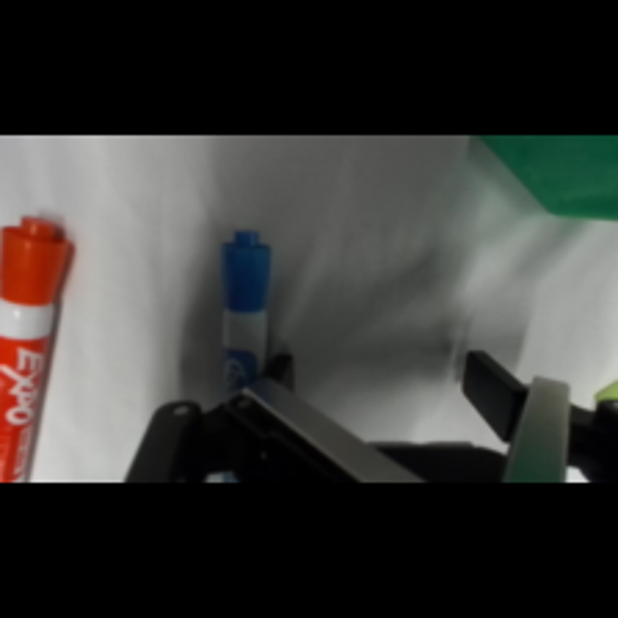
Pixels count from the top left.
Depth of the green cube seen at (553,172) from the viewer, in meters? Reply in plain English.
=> Looks like 0.122 meters.
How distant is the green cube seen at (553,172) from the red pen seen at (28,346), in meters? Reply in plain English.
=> Best guess: 0.202 meters.
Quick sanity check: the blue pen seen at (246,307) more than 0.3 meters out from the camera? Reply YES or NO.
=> NO
